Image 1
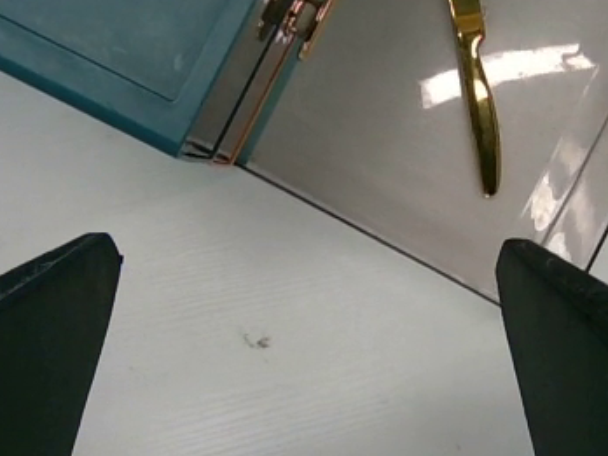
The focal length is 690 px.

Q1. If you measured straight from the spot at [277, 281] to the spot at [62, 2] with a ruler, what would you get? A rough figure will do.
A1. 0.27 metres

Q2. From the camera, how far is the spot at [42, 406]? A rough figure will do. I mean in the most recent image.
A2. 0.12 metres

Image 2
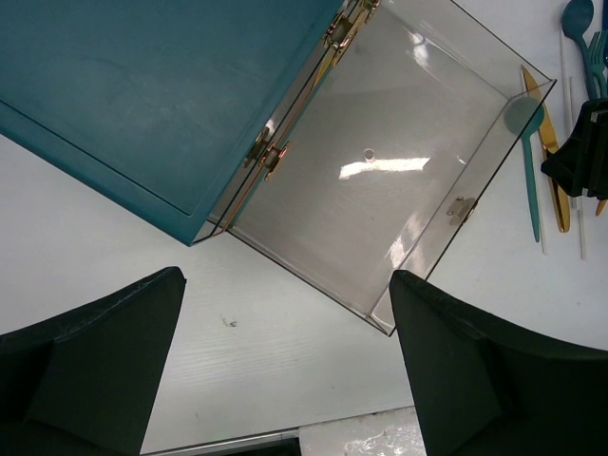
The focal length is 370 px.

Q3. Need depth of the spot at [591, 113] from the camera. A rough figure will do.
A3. 0.35 metres

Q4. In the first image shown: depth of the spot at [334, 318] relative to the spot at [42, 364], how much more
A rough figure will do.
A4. 0.33 metres

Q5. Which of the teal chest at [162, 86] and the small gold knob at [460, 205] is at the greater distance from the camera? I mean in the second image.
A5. The small gold knob

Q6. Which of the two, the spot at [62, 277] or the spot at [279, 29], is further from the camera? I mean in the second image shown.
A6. The spot at [62, 277]

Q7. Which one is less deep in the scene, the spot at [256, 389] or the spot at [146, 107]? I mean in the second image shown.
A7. The spot at [146, 107]

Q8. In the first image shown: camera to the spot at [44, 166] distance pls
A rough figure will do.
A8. 0.44 metres

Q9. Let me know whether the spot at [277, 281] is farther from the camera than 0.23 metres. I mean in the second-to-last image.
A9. Yes

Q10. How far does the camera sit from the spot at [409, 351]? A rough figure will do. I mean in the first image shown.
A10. 0.44 metres

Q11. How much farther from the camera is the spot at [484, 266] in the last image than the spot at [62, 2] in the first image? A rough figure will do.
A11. 0.26 metres

